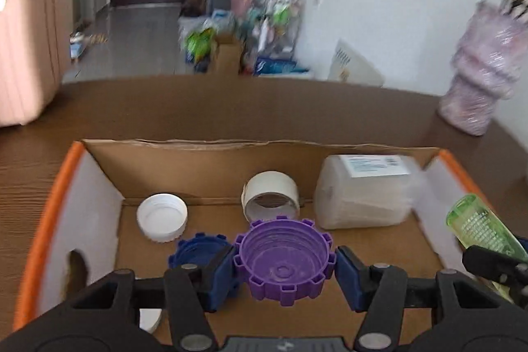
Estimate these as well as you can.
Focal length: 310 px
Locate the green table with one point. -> Not in frame
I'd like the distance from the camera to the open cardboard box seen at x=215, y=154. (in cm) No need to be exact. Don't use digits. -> Twenty-two centimetres
